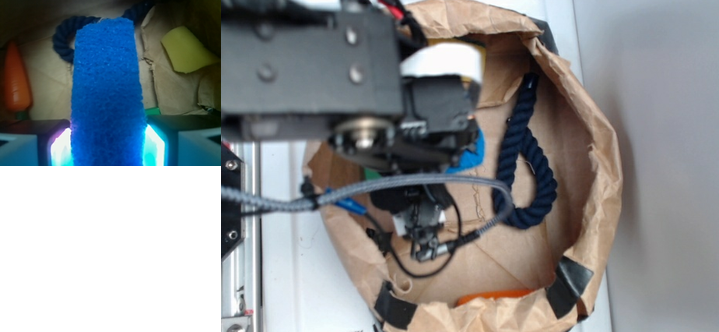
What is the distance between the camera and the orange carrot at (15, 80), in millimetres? 145 mm or so.
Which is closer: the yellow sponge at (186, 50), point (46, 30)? The yellow sponge at (186, 50) is the nearer one.
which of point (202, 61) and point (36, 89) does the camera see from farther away Point (36, 89) is the more distant one.
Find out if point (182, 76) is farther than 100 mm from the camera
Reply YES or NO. YES
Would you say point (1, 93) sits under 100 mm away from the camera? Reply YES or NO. NO
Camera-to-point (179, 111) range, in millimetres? Looks like 163 mm.
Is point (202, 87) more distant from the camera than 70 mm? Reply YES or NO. YES
